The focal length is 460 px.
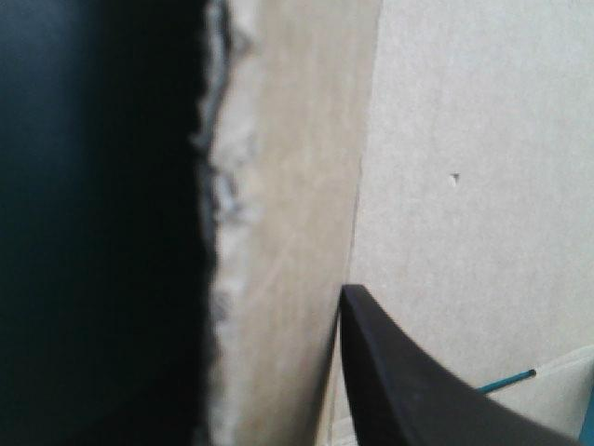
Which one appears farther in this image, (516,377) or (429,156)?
(516,377)

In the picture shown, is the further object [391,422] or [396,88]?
[396,88]

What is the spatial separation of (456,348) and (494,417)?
0.14 meters

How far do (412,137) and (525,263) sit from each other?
0.09 m

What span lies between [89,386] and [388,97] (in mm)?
119

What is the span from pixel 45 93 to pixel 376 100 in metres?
0.09

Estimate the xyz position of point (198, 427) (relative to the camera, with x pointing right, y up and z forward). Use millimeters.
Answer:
(-13, -28, 64)

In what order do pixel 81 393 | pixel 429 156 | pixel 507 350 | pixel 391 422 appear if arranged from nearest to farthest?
pixel 391 422, pixel 81 393, pixel 429 156, pixel 507 350

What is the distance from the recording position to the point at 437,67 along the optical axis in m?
0.16

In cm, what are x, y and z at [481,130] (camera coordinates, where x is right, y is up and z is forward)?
(6.9, 3.5, 17.3)

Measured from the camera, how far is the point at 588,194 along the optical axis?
0.22 meters

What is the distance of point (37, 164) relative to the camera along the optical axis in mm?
98

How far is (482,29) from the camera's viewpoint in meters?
0.16

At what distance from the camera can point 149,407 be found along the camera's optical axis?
2.78 inches

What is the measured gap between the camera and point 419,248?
0.17 meters

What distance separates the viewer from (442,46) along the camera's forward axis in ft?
0.51

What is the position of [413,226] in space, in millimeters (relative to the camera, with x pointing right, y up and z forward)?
(42, -1, 168)

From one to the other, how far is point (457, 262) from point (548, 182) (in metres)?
0.06

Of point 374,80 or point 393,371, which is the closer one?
point 393,371

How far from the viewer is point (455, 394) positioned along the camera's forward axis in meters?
0.07

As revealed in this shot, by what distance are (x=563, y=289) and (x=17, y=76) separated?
24.1 centimetres

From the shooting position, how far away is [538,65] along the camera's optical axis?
180 mm

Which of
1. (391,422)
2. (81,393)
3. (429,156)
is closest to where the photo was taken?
(391,422)
